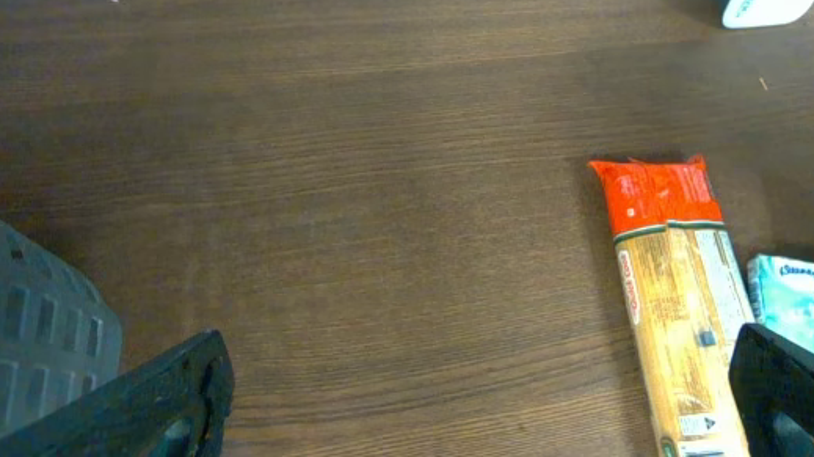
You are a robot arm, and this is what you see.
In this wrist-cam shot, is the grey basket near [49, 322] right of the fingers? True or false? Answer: false
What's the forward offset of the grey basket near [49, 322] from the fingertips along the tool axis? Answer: Roughly 121 mm ahead of the tips.
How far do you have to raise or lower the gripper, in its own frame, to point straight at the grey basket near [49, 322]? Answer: The gripper should go 103 mm down.
